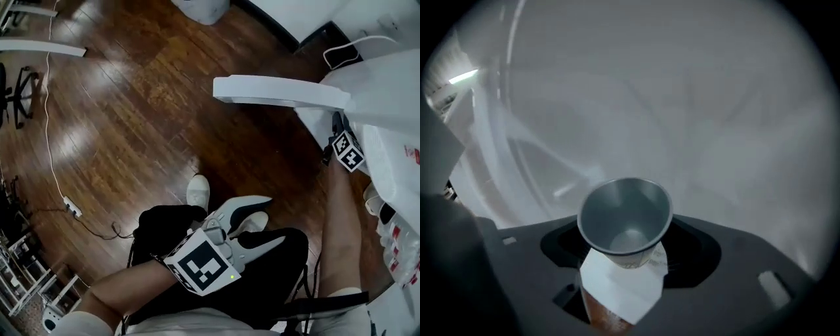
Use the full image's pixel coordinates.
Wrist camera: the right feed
**Give an estimate of the distance between the spot at column 607, row 227 and the small white paper cup near column 625, row 222.
A) 1.9 centimetres B) 4.1 centimetres C) 0.9 centimetres**
A) 1.9 centimetres

**Would the spot at column 604, row 220 be more than 20 centimetres from the camera in this shot?
A) No B) Yes**
A) No

**Estimate the distance from the camera to the small white paper cup near column 625, row 222.
A) 9.8 centimetres B) 4.5 centimetres**
A) 9.8 centimetres

